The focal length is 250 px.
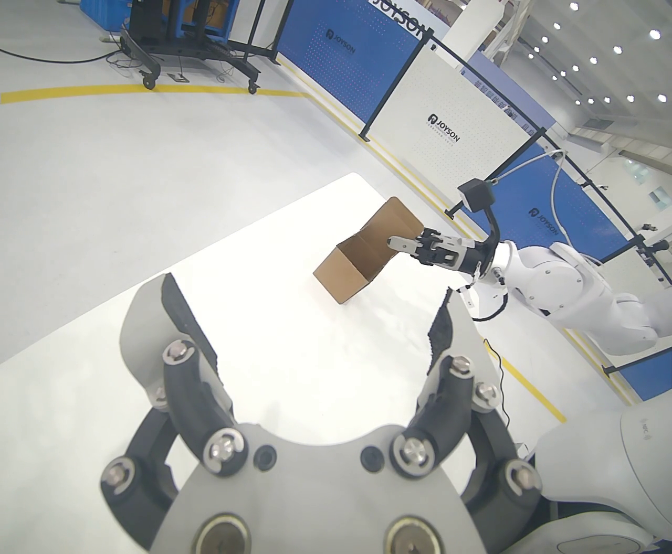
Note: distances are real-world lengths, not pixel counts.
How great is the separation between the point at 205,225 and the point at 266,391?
1072mm

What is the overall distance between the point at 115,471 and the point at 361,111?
3582 millimetres

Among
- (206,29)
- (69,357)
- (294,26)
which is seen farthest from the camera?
(294,26)

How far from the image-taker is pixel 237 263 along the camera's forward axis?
15.56 inches

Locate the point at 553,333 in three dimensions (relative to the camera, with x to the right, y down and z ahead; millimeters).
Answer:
(2551, 567, 2625)

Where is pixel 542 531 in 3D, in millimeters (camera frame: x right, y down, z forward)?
(460, 518, 448)

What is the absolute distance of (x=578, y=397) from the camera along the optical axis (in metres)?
2.139

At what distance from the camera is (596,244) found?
2.382 meters

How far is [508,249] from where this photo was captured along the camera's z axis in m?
0.377

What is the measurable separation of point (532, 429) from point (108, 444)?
2291mm

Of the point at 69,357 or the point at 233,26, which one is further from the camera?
the point at 233,26

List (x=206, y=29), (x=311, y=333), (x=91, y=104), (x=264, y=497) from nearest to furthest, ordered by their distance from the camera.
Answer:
(x=264, y=497), (x=311, y=333), (x=91, y=104), (x=206, y=29)

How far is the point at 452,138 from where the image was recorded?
102.30 inches

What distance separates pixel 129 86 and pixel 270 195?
1108 millimetres

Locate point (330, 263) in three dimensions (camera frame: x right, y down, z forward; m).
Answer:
(0.016, -0.032, 0.441)

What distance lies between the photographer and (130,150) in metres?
1.190

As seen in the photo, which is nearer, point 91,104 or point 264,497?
point 264,497

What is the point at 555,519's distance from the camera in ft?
1.443

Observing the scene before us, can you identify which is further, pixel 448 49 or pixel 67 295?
pixel 448 49

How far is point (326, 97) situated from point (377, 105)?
2.306 feet

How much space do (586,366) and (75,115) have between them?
4796 mm

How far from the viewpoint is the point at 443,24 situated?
288.8cm

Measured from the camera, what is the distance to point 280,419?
304 millimetres
